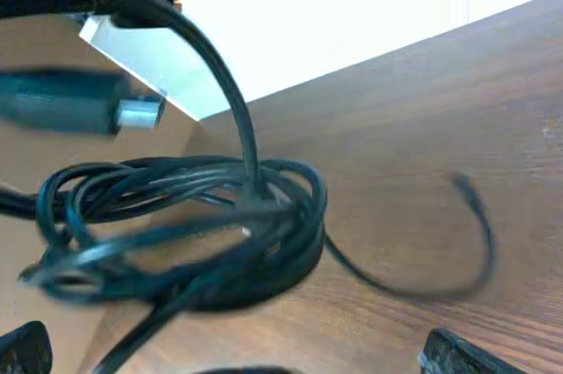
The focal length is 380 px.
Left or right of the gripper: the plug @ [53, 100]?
left
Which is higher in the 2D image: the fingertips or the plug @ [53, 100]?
the plug @ [53, 100]
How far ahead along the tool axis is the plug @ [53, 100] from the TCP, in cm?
1.6
